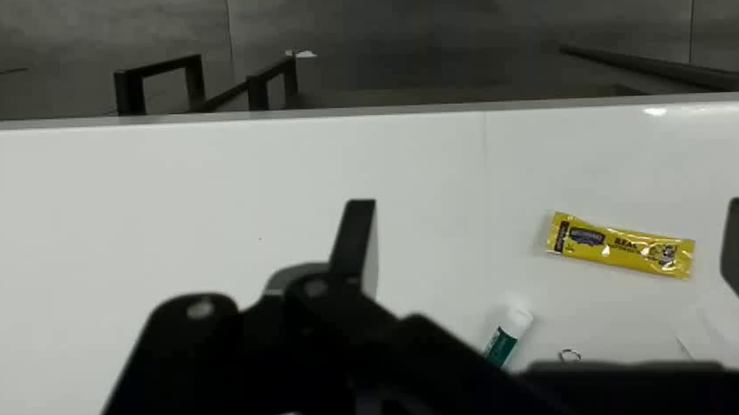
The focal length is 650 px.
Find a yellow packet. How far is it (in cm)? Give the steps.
Position in the image: (622, 247)
Opposite edges: (547, 231), (692, 261)
Apparent size = sqrt((692 - 547)^2 + (261 - 231)^2) = 148 px
Physical size ≈ 10.6 cm
Distance = focal length * physical size / apparent size = 650 * 10.6 / 148 = 46.6 cm
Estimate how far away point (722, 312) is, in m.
0.47
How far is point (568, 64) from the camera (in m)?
1.34
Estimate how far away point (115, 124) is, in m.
0.44
